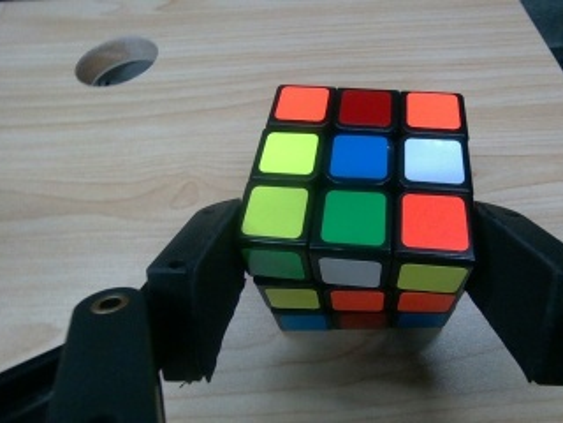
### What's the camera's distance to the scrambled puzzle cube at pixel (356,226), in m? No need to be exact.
0.08 meters

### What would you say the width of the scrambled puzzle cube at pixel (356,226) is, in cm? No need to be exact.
5 centimeters

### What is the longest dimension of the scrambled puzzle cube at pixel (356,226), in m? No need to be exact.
0.07 meters

